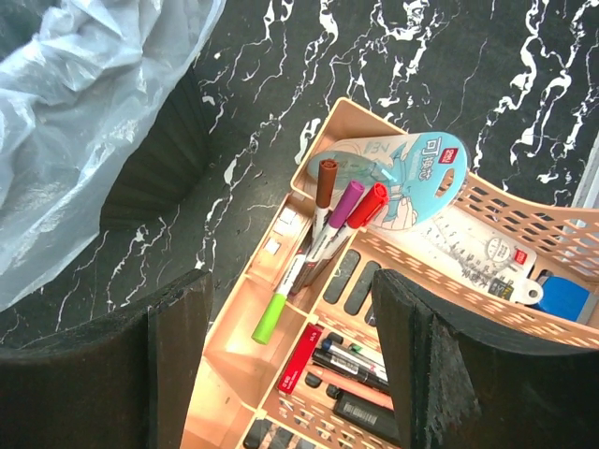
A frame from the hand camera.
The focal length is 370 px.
In the comparison between the spot at pixel (150,122) and the spot at pixel (243,226), the closer to the camera is the spot at pixel (150,122).
In the comparison between the spot at pixel (4,99) and the orange organiser at (245,323), the closer to the camera is the spot at pixel (4,99).
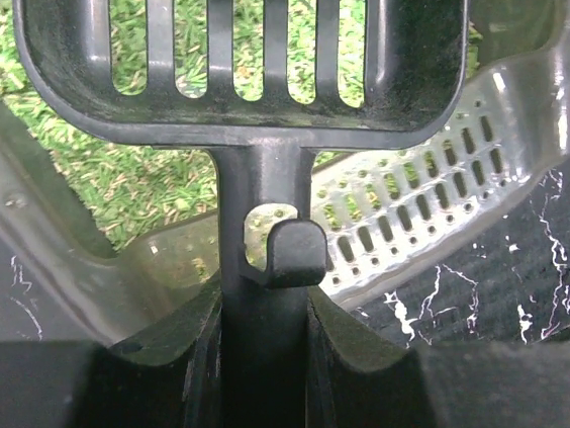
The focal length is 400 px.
In the comparison between the spot at pixel (416,295) and the black slotted scoop at (255,133), the closer to the camera is the black slotted scoop at (255,133).
In the comparison between the spot at pixel (102,403) and the spot at pixel (135,258), the closer to the camera is the spot at pixel (102,403).
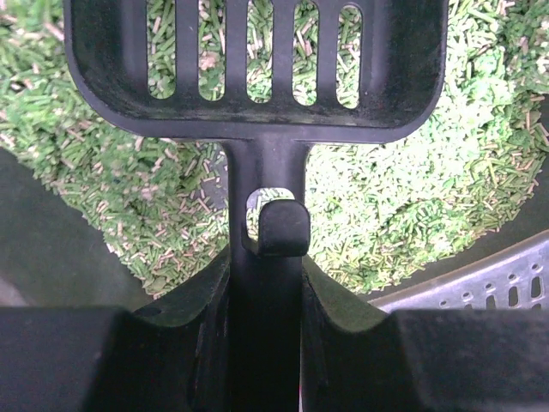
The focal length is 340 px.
In the comparison between the litter at (403,197) and the black slotted scoop at (257,131), the closer to the camera is the black slotted scoop.
In the comparison between the spot at pixel (296,281) and the spot at pixel (158,184), the closer to the camera is the spot at pixel (296,281).
